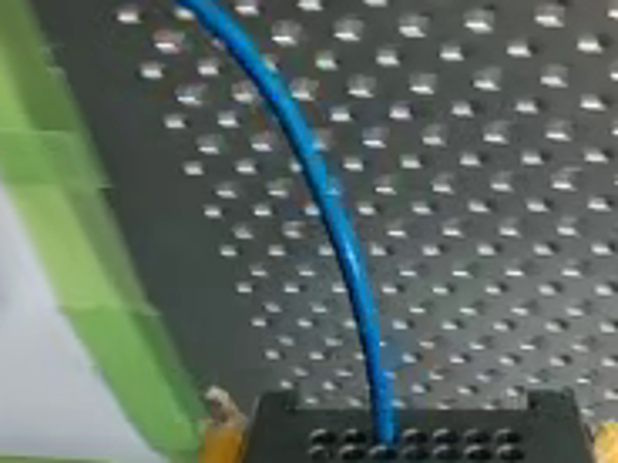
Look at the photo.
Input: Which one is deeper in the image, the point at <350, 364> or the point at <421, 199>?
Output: the point at <350, 364>
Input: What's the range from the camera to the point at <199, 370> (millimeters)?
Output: around 453 millimetres
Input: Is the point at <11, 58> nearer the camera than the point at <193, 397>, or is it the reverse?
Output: the point at <11, 58>
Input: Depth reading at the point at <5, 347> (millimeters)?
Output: around 480 millimetres
